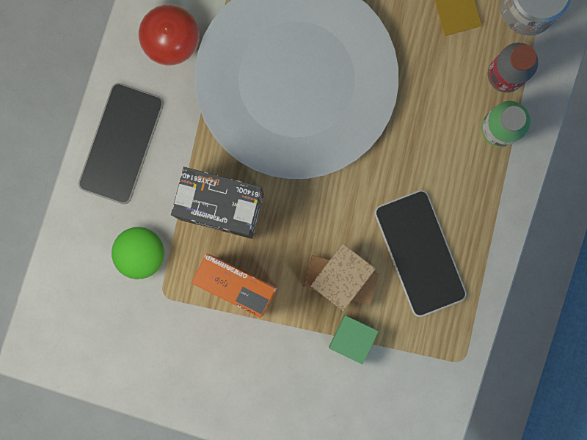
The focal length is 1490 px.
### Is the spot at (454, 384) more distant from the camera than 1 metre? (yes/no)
yes

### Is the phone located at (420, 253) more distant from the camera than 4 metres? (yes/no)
no

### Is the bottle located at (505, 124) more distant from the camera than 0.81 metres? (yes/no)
yes

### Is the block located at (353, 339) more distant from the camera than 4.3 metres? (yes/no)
no

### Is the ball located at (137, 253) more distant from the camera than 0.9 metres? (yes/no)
yes

